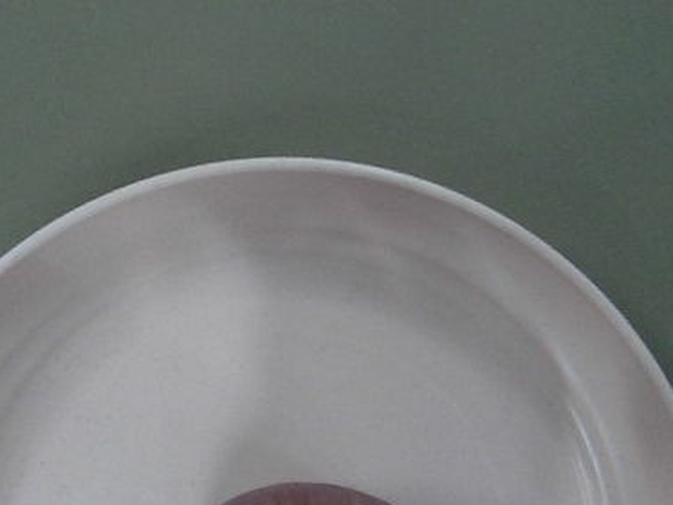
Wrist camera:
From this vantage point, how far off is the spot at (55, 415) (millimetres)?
202 mm
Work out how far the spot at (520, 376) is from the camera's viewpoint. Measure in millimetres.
211 mm
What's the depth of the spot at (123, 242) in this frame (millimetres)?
193 mm
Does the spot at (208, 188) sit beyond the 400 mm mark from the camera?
No
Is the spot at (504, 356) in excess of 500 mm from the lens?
No
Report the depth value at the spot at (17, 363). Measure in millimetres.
195 mm
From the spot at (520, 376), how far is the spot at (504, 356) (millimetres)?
6 mm
